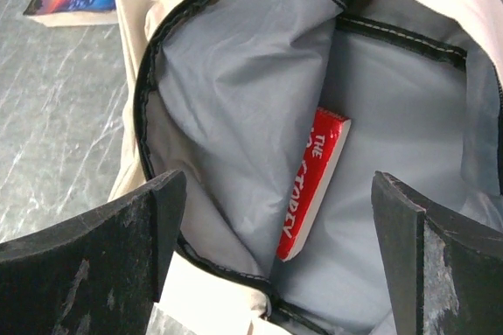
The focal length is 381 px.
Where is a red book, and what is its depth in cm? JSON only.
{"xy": [312, 187], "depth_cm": 30.3}
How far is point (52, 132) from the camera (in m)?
0.536
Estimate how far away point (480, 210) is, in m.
0.230
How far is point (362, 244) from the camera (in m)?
0.309
